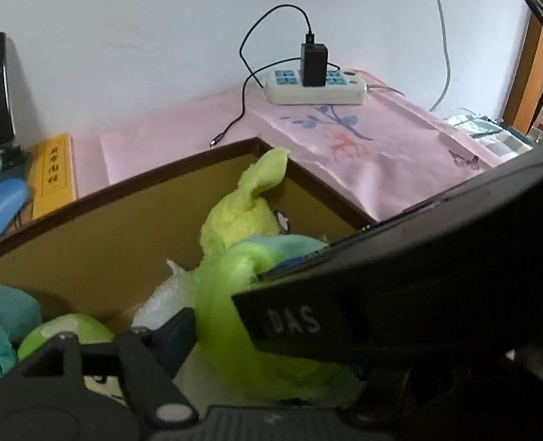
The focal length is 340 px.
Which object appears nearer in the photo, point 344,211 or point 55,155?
point 344,211

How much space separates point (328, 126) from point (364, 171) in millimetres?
123

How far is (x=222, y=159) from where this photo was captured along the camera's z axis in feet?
0.752

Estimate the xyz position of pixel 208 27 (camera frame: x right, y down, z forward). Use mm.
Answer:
(-102, -316, 483)

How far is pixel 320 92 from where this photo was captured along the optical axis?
1.730ft

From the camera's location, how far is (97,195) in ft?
0.623

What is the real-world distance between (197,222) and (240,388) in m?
0.138

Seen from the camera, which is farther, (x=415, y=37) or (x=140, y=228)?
(x=415, y=37)

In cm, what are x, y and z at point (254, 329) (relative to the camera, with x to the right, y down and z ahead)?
(-0.5, 3.1, 9.3)

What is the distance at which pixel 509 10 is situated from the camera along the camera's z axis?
2.660ft

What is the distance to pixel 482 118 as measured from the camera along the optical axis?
33.35 inches

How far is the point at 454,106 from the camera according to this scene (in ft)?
3.189

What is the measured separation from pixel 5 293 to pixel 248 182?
0.170 m

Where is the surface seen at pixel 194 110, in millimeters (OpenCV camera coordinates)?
(-123, -178, 517)

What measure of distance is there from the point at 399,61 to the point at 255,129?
1.676 feet

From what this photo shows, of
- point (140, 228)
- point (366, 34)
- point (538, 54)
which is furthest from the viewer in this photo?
point (538, 54)

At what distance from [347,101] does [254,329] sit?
523 millimetres

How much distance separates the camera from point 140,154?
420 millimetres

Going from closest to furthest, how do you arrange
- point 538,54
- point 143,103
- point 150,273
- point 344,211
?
1. point 344,211
2. point 150,273
3. point 143,103
4. point 538,54

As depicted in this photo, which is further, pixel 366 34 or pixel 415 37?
pixel 415 37

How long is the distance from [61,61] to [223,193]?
381mm

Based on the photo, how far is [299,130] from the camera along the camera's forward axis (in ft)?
1.553

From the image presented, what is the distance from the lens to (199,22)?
47.1 cm
